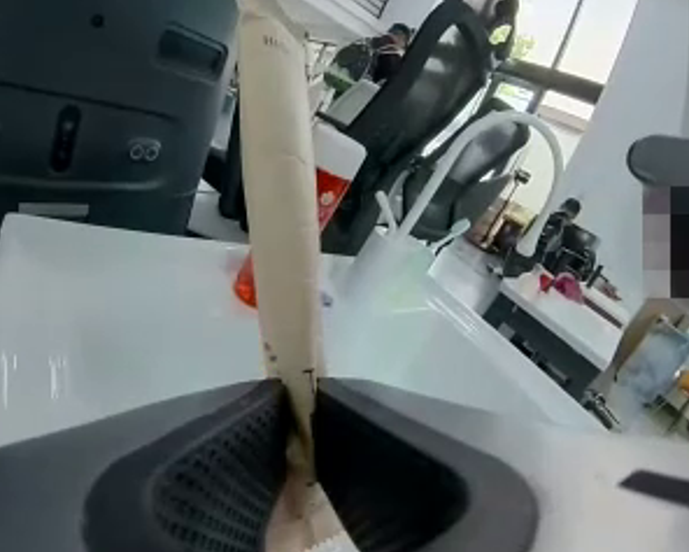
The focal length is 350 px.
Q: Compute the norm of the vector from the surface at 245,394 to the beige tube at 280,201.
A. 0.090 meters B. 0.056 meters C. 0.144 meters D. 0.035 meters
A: B
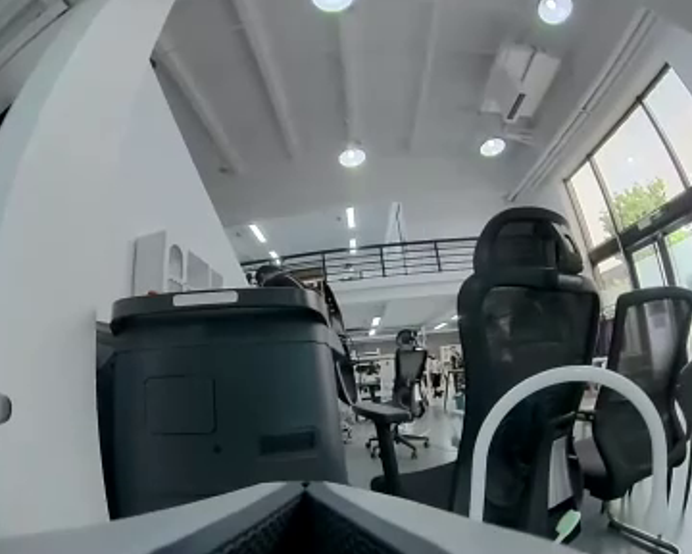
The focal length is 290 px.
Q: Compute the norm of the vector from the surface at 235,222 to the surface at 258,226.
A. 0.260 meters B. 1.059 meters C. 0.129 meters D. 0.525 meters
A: D
